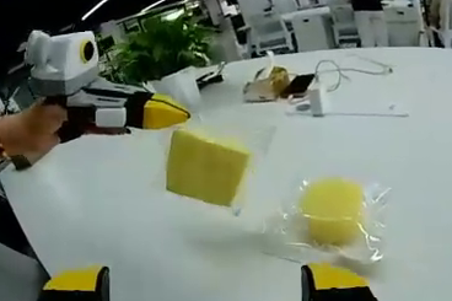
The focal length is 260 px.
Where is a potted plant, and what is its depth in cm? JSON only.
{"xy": [157, 55], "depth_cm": 69.5}
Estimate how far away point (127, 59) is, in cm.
80.3
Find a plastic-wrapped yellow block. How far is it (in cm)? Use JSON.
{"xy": [206, 168], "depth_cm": 27.7}
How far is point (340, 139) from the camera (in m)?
0.425
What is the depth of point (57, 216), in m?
0.549
